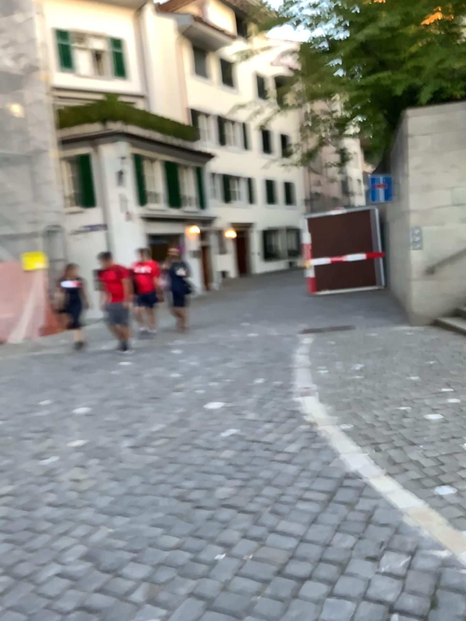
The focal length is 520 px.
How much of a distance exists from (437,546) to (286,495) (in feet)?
2.83

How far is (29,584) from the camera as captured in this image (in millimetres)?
2314

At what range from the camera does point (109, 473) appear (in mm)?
3490

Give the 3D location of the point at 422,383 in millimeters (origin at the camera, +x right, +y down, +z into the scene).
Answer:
(1757, 735, 4801)

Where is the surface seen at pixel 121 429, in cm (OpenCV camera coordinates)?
(-94, 107, 443)

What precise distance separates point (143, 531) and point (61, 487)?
0.89m

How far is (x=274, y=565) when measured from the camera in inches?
90.4

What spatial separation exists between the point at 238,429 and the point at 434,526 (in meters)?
1.92

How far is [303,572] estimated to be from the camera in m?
2.23

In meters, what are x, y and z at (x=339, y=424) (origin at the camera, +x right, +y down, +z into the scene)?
(0.85, 0.95, 4.09)

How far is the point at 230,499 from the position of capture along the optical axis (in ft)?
9.69

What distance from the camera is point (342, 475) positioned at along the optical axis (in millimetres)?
3184

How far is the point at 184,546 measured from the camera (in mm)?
2510

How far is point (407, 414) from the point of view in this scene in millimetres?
4066

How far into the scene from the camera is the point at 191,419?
4.57 metres
